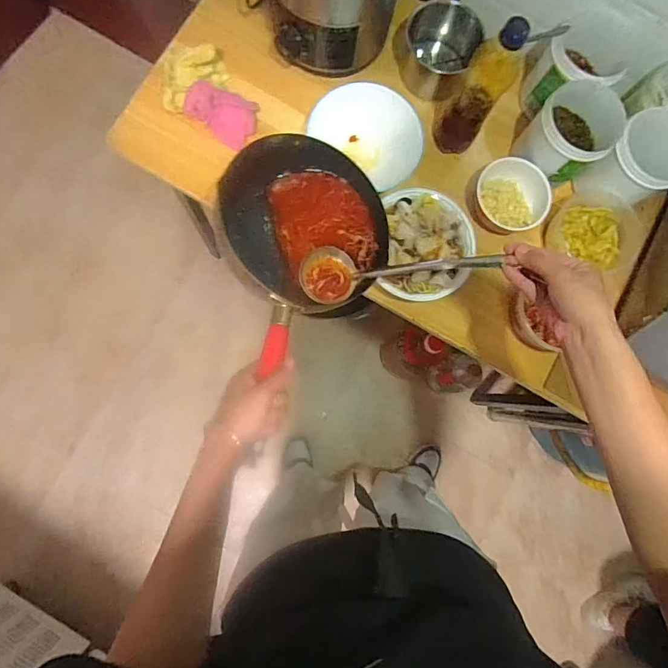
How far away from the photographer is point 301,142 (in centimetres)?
58.6

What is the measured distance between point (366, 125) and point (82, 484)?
49.75 inches

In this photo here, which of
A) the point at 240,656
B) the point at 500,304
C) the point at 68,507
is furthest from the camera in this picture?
the point at 68,507

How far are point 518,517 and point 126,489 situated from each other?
47.83 inches

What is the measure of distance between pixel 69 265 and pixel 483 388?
1359 mm

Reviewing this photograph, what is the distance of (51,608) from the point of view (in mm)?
1294

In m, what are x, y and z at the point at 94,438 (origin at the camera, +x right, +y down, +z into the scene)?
(-0.713, 0.312, 1.340)

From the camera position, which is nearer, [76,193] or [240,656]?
[240,656]

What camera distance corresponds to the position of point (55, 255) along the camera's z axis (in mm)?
1419

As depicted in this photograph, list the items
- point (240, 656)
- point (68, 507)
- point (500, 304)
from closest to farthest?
point (240, 656), point (500, 304), point (68, 507)

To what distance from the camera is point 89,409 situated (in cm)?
134.3

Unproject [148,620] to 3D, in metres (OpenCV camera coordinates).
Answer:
(-0.147, 0.226, 0.355)

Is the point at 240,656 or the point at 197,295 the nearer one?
the point at 240,656

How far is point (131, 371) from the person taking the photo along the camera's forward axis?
137.9 cm

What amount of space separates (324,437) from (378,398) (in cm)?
23.5

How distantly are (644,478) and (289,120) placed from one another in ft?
2.243

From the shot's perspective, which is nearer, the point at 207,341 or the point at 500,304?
the point at 500,304

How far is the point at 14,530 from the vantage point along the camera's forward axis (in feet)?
4.270

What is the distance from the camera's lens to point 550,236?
735mm

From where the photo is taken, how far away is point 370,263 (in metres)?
0.611

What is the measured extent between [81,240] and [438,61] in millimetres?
1184

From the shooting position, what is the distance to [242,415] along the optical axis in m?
0.424

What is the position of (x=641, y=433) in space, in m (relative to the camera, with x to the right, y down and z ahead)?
(0.263, 0.085, 0.390)
